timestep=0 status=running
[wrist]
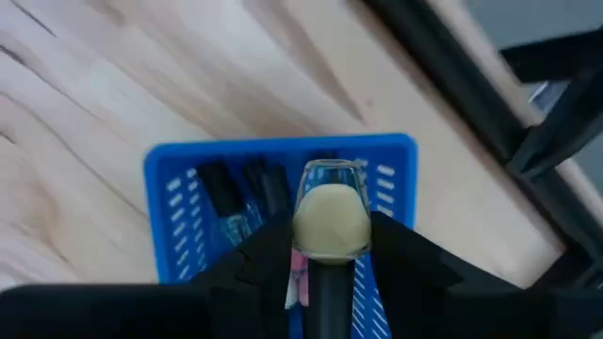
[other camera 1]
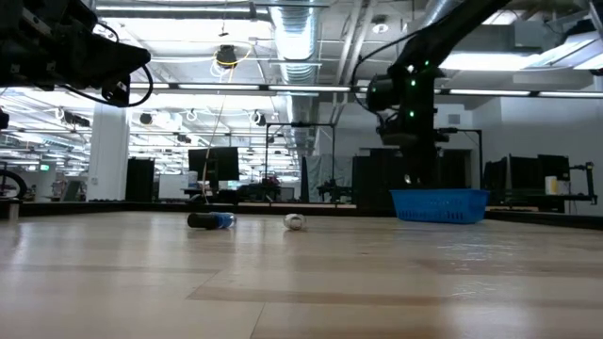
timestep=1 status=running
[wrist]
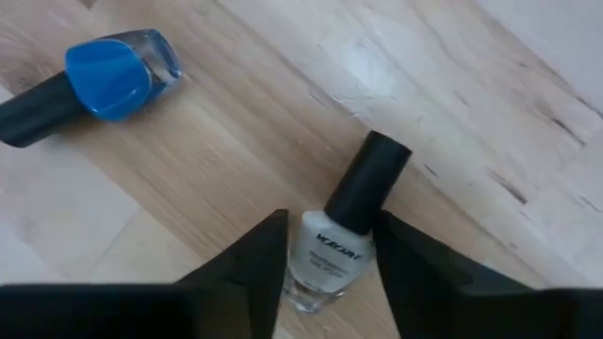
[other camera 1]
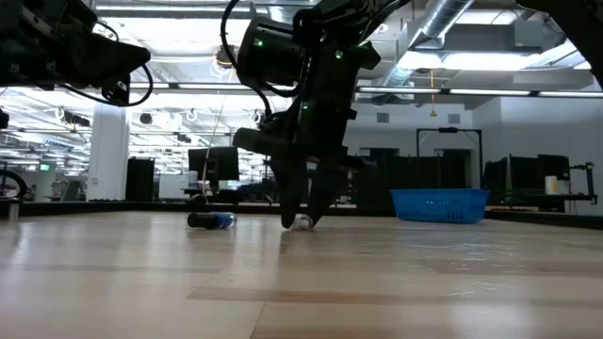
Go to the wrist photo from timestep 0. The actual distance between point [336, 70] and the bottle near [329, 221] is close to 11.8 cm.
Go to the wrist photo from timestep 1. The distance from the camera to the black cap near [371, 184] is 8.7 cm.
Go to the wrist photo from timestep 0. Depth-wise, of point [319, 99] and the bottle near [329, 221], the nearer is the bottle near [329, 221].
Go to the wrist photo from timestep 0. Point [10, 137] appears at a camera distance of 16.0 cm.
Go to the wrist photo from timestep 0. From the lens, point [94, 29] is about 15.8 cm away.
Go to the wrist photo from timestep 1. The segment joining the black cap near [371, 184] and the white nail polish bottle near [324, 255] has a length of 2.5 cm.
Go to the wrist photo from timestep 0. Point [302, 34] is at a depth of 17.7 cm.
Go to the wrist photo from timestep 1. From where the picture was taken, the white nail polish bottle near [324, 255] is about 9.0 cm away.
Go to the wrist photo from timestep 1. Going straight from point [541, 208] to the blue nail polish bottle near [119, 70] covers 14.5 cm.
